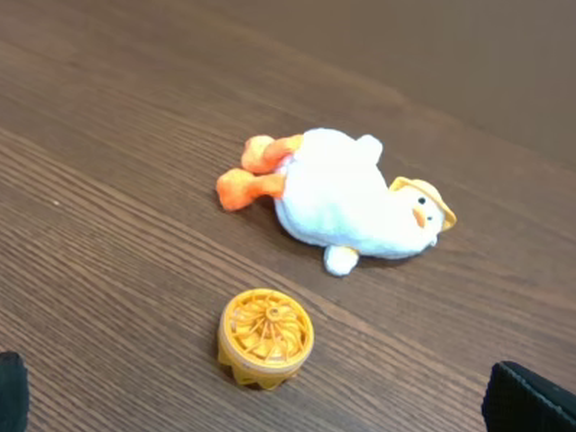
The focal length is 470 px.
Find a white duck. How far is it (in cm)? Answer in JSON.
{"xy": [352, 209], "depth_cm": 30.8}
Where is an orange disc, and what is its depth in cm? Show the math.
Position in the image: (265, 338)
Opposite edges: (265, 289), (265, 389)
Size in the image = 389 - 289 = 100 px
True size ~ 5.4 cm
Distance = focal length * true size / size in the image = 470 * 5.4 / 100 = 25.4 cm
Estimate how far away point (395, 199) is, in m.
0.329
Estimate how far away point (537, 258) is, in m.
0.404
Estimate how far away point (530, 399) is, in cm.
8.0
